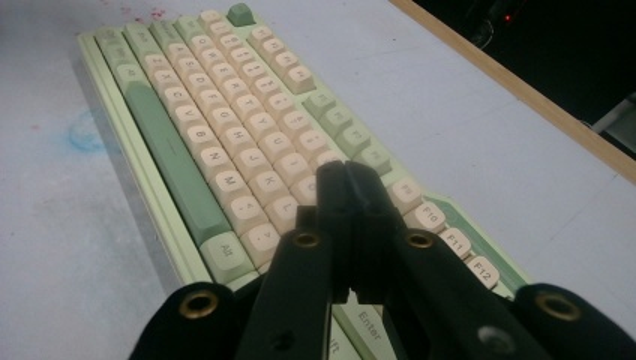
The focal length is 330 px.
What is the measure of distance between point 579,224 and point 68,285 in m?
0.346

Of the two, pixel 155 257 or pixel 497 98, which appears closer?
pixel 155 257

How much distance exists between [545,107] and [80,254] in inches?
18.95

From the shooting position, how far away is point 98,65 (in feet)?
0.715

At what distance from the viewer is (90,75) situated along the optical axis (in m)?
0.235

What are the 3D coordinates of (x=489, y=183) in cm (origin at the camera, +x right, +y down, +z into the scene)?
(14.1, 0.3, 26.6)

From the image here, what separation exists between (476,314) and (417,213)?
0.128m

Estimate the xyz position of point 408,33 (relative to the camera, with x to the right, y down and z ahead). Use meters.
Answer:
(0.116, -0.185, 0.410)

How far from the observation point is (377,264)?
0.263ft

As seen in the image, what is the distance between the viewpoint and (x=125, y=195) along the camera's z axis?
18.6 centimetres

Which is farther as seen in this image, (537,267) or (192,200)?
(537,267)

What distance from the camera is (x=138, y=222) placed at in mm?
178

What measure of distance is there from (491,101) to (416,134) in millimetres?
130

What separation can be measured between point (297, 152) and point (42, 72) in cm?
19.6

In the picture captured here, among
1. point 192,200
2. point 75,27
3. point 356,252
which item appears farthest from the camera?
point 75,27

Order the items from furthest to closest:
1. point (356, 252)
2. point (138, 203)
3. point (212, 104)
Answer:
point (212, 104)
point (138, 203)
point (356, 252)

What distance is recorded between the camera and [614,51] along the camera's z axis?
1.251m

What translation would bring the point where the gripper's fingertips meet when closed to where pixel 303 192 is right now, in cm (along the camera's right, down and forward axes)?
(-1.6, 0.0, 6.6)

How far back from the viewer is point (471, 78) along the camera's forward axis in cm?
37.4

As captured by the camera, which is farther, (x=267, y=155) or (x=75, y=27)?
(x=75, y=27)

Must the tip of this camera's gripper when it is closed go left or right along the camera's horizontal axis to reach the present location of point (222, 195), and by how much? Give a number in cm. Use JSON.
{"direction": "left", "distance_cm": 5.8}

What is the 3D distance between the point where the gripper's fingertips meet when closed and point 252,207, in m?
0.068

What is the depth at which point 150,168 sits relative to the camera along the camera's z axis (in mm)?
177

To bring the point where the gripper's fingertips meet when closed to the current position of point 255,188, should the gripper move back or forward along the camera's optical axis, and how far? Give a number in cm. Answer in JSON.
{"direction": "forward", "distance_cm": 6.4}

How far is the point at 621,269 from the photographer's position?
0.240 meters

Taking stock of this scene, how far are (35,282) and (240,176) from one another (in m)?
0.106

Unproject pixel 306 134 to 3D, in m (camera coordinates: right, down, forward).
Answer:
(-0.006, -0.028, 0.201)
